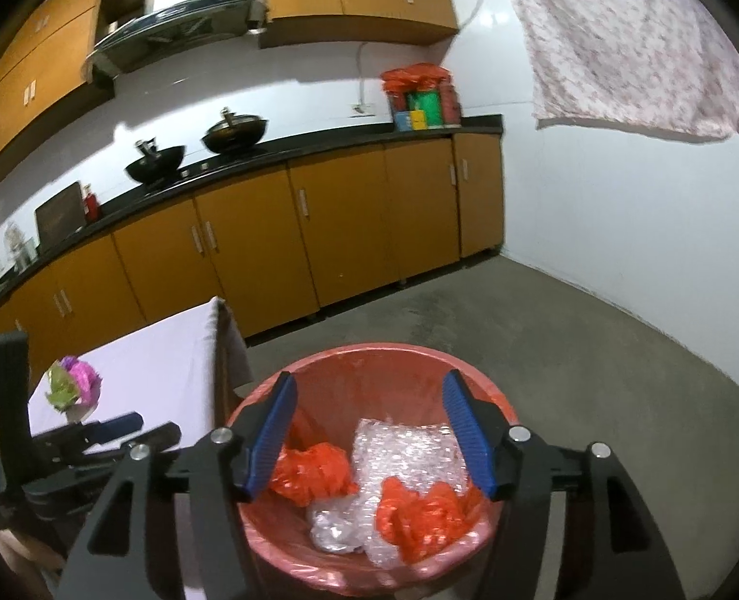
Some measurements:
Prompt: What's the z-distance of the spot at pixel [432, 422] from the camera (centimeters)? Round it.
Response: 35

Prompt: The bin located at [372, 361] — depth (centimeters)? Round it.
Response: 36

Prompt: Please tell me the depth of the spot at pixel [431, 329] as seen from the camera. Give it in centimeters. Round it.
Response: 119

